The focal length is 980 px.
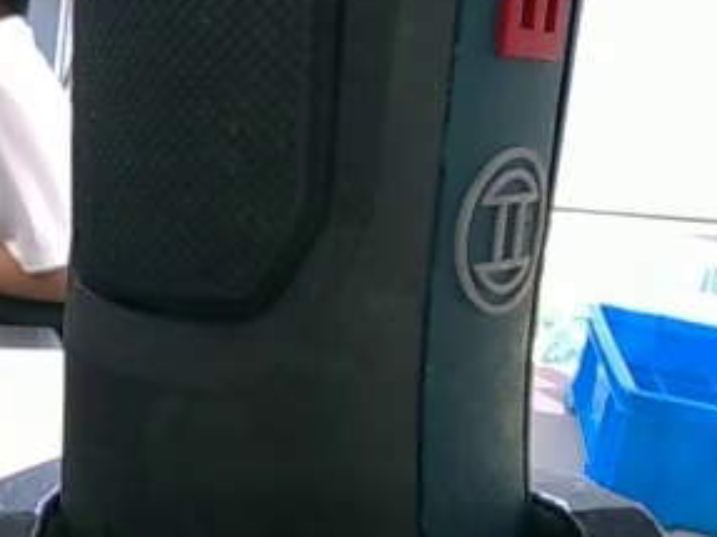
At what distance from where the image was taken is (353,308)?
0.209 feet

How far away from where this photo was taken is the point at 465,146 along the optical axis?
65mm

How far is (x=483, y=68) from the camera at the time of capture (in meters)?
0.065

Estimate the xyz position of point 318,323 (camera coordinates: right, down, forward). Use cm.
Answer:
(-0.3, 0.4, 6.4)

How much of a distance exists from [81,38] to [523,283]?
3.5cm

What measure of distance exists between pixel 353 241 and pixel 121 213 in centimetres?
1.6

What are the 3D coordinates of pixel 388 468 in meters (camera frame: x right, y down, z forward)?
(0.002, 0.014, 0.066)

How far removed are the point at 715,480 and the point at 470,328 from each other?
1.928 feet

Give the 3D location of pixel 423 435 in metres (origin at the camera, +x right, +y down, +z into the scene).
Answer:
(0.004, 0.011, 0.067)

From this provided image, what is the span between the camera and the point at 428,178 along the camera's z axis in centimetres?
6.4

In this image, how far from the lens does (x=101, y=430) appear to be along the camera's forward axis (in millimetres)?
70

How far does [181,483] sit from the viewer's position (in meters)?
0.067

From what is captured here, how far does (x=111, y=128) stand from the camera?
66mm

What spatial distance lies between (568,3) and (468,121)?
12mm

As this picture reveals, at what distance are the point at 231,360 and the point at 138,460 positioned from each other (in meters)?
0.011

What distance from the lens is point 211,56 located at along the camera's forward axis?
2.45 inches

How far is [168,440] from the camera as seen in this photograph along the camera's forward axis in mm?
67
